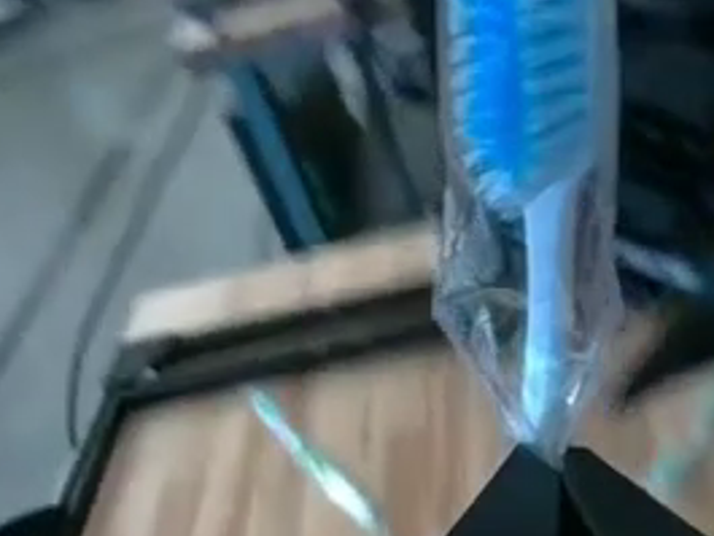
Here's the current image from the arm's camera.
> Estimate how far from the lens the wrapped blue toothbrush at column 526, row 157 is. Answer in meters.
It's about 0.104 meters away.
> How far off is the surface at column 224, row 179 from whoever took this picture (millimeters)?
Somewhere near 3347 millimeters.
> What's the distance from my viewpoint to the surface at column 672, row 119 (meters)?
It's roughly 0.340 meters from the lens.
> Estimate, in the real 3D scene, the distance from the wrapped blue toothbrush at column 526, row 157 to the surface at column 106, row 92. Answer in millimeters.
Around 4630 millimeters.
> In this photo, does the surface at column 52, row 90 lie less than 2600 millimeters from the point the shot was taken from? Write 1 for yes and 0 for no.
0
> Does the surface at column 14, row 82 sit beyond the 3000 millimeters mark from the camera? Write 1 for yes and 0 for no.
1
